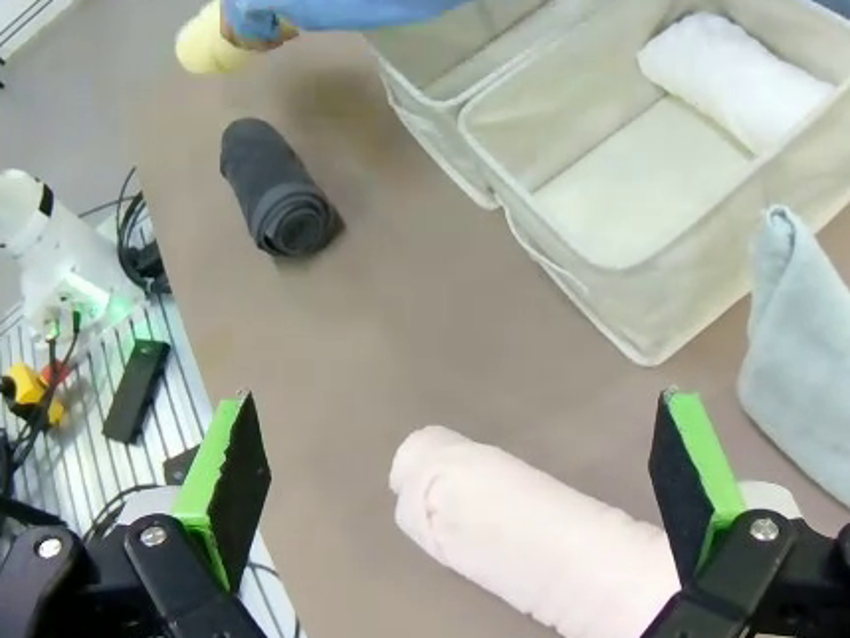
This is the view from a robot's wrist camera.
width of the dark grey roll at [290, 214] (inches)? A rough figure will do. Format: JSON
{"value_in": 3}
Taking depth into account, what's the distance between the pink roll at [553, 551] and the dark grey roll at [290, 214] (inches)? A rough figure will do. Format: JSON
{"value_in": 16}
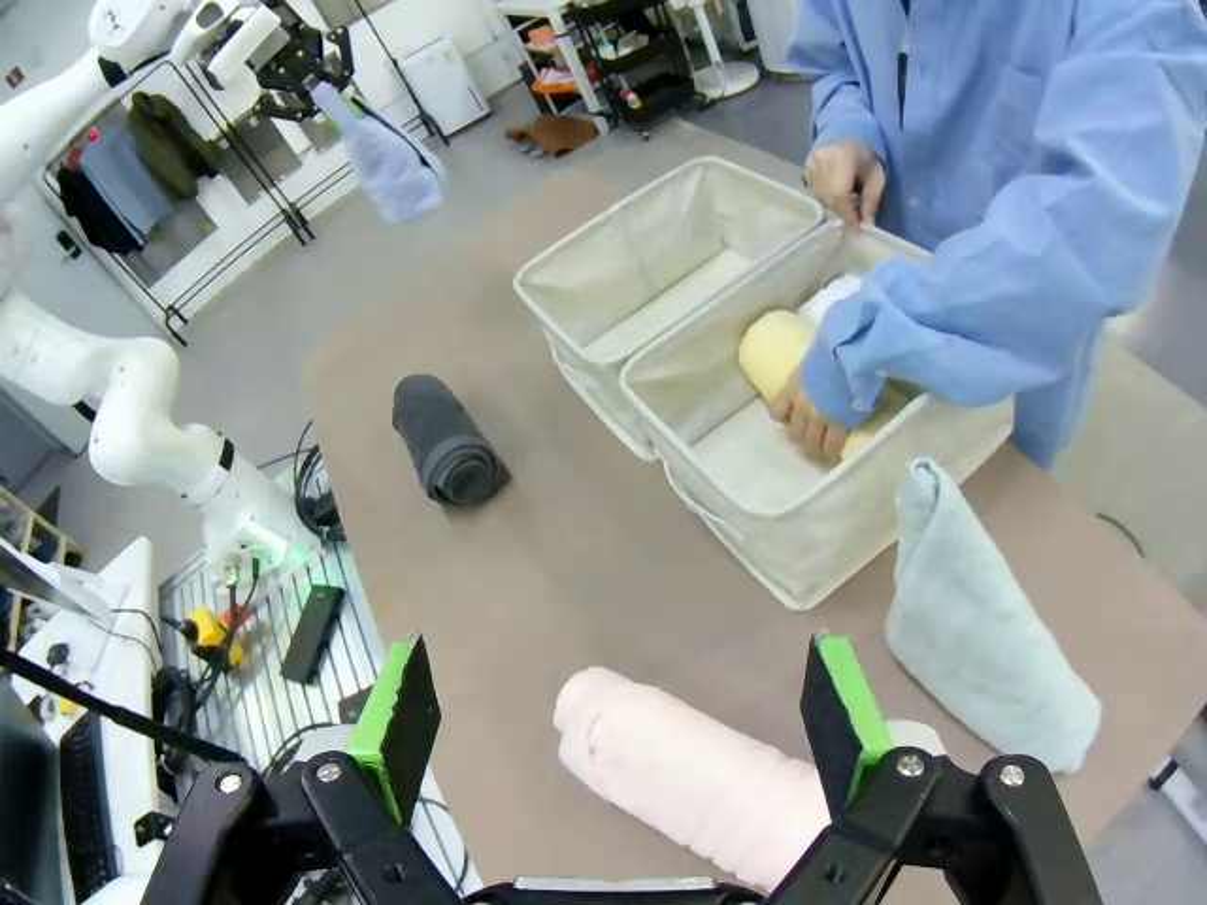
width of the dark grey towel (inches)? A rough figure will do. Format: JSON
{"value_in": 3}
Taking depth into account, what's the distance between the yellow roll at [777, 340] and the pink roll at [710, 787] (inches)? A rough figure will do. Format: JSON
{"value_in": 15}
